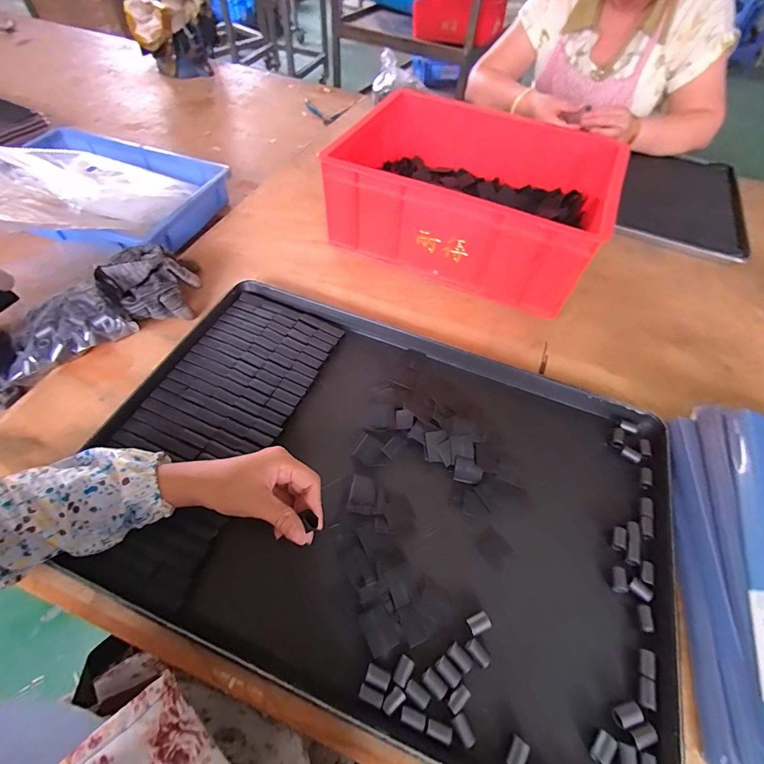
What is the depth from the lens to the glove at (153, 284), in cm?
53.3
